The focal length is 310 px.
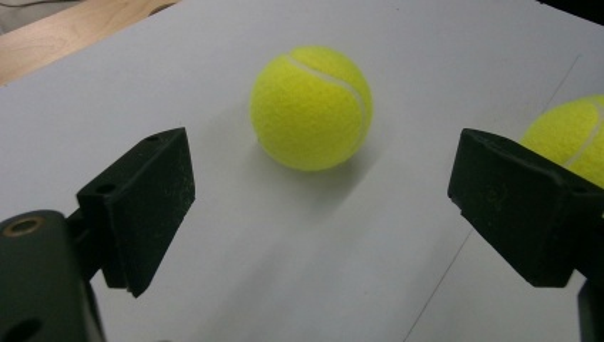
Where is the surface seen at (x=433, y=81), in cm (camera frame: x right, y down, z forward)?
(10.2, -6.9, 23.9)

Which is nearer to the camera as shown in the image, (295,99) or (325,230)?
(295,99)

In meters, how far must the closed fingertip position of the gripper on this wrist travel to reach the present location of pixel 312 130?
0.04

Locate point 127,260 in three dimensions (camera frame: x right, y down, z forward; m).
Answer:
(-0.039, 0.020, 0.069)

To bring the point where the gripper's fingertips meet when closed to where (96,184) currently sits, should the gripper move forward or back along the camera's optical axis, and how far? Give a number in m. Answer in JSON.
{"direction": "back", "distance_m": 0.040}

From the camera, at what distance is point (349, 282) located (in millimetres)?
156

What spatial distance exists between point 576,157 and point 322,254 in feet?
0.43

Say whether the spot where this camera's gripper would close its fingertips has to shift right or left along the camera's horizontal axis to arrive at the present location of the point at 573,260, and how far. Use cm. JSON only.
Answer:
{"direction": "right", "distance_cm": 5.6}

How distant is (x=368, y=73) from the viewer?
24.0 cm

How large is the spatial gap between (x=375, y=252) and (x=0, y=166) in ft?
0.74

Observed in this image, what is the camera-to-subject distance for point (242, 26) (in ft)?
0.87

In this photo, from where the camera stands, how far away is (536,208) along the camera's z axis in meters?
0.07

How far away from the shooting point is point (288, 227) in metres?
0.17

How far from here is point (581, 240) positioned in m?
0.07

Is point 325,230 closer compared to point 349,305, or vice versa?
point 349,305

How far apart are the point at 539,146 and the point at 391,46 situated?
0.14m

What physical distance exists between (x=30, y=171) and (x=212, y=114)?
111 millimetres

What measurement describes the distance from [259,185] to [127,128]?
98 mm

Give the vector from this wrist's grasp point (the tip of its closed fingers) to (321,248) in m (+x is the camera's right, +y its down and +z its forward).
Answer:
(0.006, 0.046, 0.057)

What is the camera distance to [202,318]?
144 mm

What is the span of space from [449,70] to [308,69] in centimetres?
15.9

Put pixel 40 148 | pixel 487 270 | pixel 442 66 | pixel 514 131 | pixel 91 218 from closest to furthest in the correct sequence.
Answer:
pixel 91 218 → pixel 487 270 → pixel 40 148 → pixel 514 131 → pixel 442 66

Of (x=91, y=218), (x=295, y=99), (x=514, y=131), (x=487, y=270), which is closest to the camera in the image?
(x=91, y=218)

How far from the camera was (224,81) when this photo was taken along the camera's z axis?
22.8 cm

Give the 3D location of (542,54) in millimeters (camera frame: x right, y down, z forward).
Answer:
(207, -100, 264)

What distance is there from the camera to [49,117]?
0.20 meters

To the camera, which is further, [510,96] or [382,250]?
[510,96]
